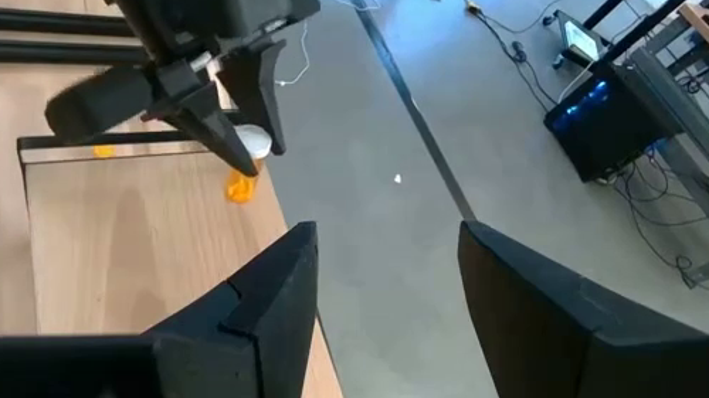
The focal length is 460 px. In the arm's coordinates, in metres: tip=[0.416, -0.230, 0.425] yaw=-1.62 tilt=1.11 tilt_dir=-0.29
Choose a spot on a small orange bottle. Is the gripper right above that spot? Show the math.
Small orange bottle: pixel (255, 139)
Spot straight below the gripper: below the image
Gap right in the image ≈ -0.008 m
Gap up in the image ≈ 0.167 m
Image right, in the arm's axes = (cos(yaw), sin(yaw)) = (cos(-1.62), sin(-1.62)) = (-0.049, -0.999)
Image up, in the arm's axes = (-sin(yaw), cos(yaw)) = (0.999, -0.049)
Move = gap right × image right + gap up × image up = -0.008 × (-0.049, -0.999) + 0.167 × (0.999, -0.049) = (0.167, 0.000) m
Target = tip + move = (0.416, -0.230) + (0.167, 0.000) = (0.583, -0.230) m
Distance to move = √(0.167² + 0.000²) = 0.167 m
Lined up (within 0.02 m)? 0.167 ≥ 0.02, so no
